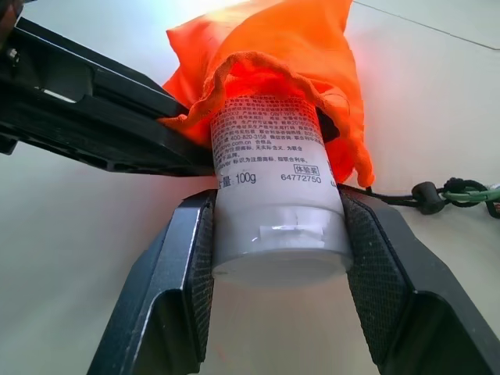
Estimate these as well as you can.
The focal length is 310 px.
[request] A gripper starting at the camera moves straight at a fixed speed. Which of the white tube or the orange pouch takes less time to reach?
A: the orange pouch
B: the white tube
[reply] B
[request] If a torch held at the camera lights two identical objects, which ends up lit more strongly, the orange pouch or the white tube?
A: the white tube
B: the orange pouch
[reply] A
